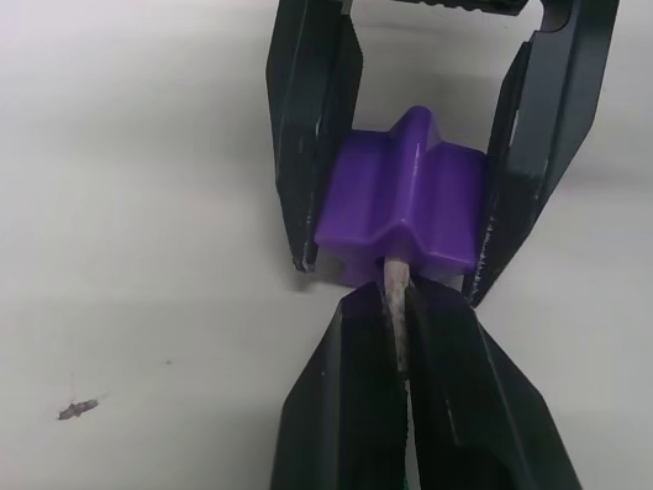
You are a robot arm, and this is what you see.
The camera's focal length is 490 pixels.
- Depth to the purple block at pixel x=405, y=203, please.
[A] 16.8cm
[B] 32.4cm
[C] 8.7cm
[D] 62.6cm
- [C] 8.7cm
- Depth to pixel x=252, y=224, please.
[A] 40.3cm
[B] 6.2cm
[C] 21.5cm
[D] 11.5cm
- [D] 11.5cm
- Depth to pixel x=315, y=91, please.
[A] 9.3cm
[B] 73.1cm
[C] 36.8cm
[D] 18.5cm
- [A] 9.3cm
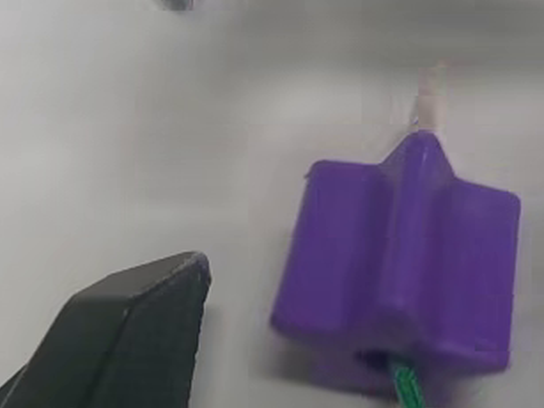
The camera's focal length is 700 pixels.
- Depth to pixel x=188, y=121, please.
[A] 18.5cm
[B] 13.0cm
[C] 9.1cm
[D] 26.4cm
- [B] 13.0cm
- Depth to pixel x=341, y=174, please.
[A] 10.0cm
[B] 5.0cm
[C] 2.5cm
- [A] 10.0cm
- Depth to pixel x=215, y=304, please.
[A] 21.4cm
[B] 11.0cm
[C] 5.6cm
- [B] 11.0cm
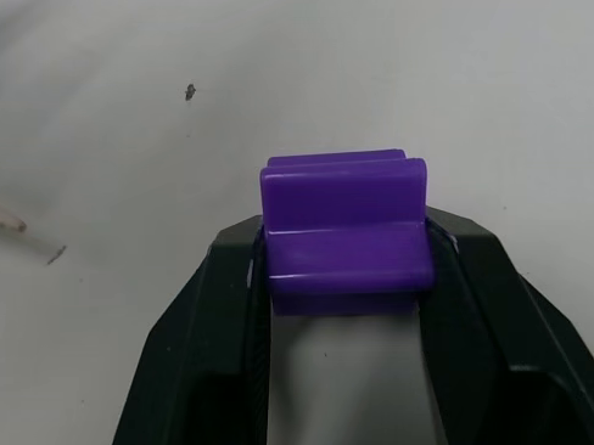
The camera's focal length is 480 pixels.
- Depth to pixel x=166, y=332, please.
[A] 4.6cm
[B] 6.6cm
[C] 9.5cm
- [B] 6.6cm
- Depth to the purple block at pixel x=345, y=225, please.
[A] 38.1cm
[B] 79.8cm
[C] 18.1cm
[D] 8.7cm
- [D] 8.7cm
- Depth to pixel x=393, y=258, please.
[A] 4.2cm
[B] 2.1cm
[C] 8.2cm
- [C] 8.2cm
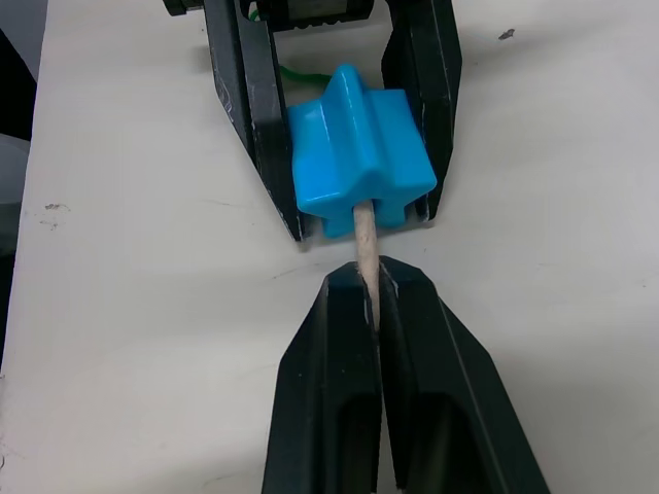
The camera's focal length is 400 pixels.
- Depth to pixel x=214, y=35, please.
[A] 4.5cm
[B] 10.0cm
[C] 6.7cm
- [B] 10.0cm
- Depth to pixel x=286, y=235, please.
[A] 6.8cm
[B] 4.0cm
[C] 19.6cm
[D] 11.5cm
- [D] 11.5cm
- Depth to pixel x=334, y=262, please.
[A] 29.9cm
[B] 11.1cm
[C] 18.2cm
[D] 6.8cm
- [B] 11.1cm
